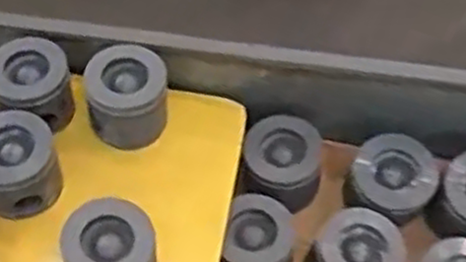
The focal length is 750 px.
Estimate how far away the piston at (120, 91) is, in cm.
78.8
